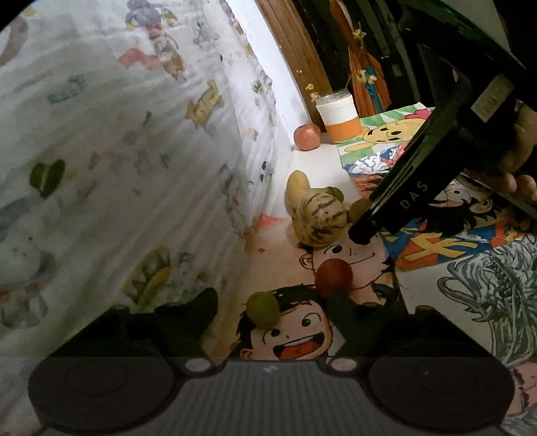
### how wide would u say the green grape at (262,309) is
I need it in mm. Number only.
25

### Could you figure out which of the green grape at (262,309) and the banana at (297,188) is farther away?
banana

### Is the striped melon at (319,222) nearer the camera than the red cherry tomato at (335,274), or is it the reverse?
red cherry tomato

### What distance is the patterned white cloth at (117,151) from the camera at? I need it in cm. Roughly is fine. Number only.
10

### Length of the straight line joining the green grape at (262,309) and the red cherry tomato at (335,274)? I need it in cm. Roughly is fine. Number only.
6

